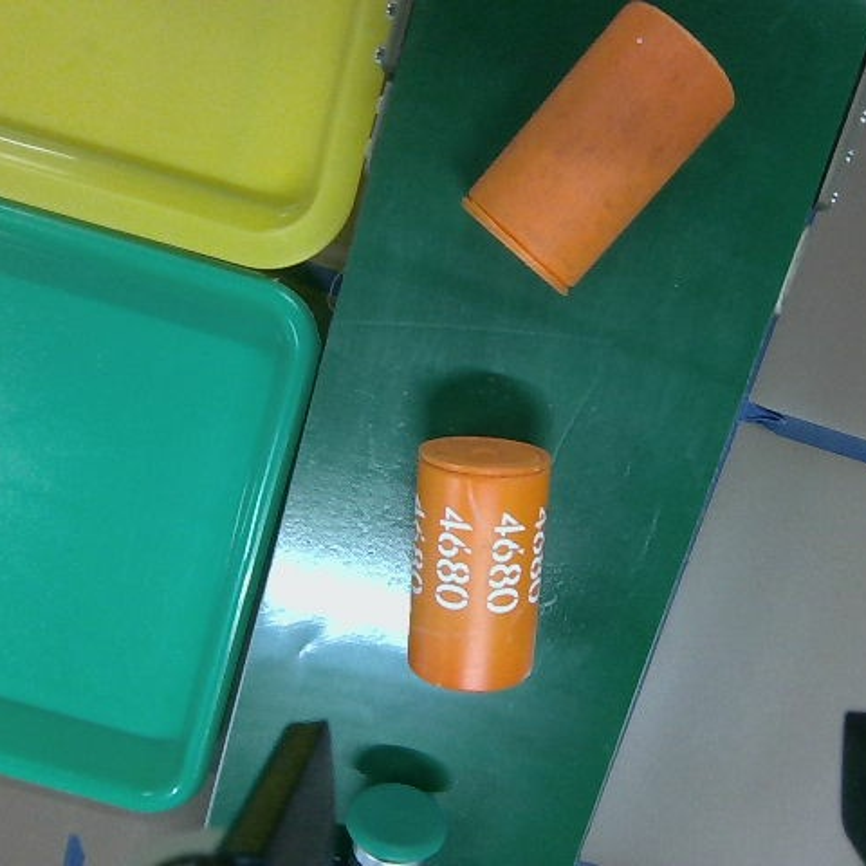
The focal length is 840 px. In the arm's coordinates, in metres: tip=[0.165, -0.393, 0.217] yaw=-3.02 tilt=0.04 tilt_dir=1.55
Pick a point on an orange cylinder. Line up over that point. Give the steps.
Orange cylinder: at (482, 488)
Going straight down, the gripper lands at: (554, 529)
Error right in the image ≈ -0.024 m
Error up in the image ≈ 0.025 m
Image right, in the arm's axes = (cos(yaw), sin(yaw)) = (cos(-3.02), sin(-3.02)) = (-0.993, -0.121)
Image up, in the arm's axes = (-sin(yaw), cos(yaw)) = (0.121, -0.993)
Move = error right * image right + error up * image up = -0.024 * (-0.993, -0.121) + 0.025 * (0.121, -0.993) = (0.027, -0.022) m
Target = tip + move = (0.165, -0.393) + (0.027, -0.022) = (0.192, -0.415) m
Length of the move = sqrt(0.027^2 + (-0.022)^2) = 0.035 m
Lined up before moving (within 0.02 m)? 0.035 >= 0.02, so no
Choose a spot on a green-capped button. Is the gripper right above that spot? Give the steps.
Green-capped button: at (397, 821)
Going straight down, the gripper lands at: (554, 529)
Error right in the image ≈ -0.065 m
Error up in the image ≈ -0.116 m
Image right, in the arm's axes = (cos(yaw), sin(yaw)) = (cos(-3.02), sin(-3.02)) = (-0.993, -0.121)
Image up, in the arm's axes = (-sin(yaw), cos(yaw)) = (0.121, -0.993)
Move = error right * image right + error up * image up = -0.065 * (-0.993, -0.121) + (-0.116) * (0.121, -0.993) = (0.051, 0.123) m
Target = tip + move = (0.165, -0.393) + (0.051, 0.123) = (0.216, -0.270) m
Length of the move = sqrt(0.051^2 + 0.123^2) = 0.133 m
Lined up (within 0.02 m)? 0.133 >= 0.02, so no
